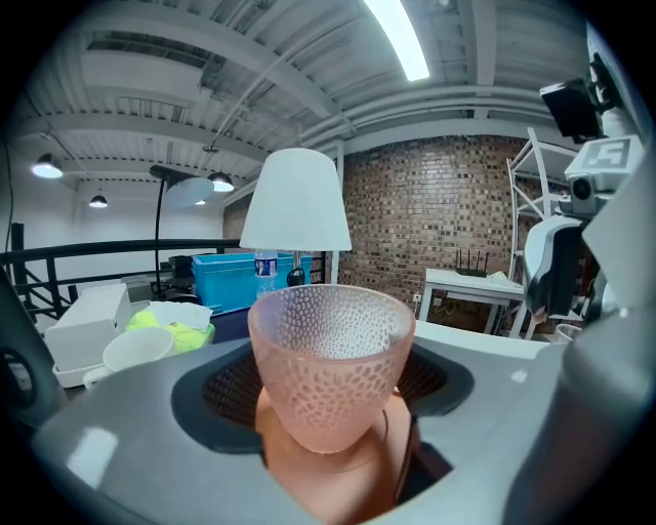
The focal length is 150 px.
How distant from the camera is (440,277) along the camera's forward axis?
103.4 centimetres

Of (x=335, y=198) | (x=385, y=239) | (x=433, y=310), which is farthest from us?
(x=385, y=239)

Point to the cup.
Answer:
(330, 359)

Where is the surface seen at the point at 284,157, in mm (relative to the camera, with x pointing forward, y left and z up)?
(223, 72, 172)

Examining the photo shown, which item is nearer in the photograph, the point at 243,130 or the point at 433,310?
the point at 433,310

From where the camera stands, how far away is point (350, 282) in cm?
229.2

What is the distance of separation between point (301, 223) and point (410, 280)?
190.0cm

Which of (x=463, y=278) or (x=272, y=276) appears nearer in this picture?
(x=272, y=276)

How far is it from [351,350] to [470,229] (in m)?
2.030

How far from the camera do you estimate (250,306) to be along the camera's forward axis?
43.9 cm

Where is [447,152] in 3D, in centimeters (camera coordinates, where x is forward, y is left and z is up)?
(136.2, -144.0, 131.9)

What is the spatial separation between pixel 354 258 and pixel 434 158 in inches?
67.47

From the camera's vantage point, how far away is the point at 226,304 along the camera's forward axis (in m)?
0.386

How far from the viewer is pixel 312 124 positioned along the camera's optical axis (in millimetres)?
2123

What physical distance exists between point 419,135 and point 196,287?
8.550ft

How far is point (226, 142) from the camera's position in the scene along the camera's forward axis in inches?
87.84

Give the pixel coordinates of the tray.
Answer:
(338, 477)

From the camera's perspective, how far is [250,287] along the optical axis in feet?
1.448

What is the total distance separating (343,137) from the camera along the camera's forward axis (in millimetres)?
2131
